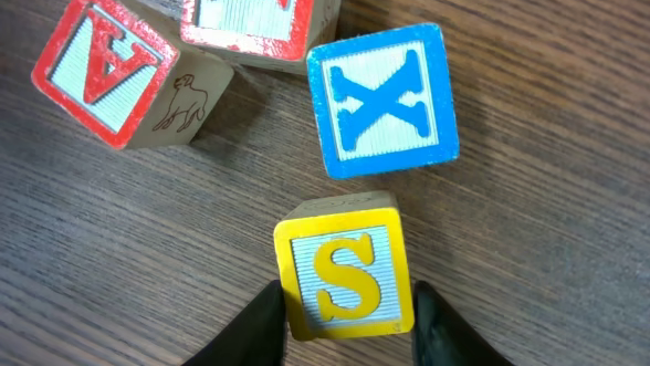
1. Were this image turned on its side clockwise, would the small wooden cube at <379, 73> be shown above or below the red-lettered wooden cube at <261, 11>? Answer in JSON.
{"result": "below"}
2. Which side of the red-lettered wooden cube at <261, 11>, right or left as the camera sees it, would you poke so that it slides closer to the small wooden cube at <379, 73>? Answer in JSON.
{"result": "left"}
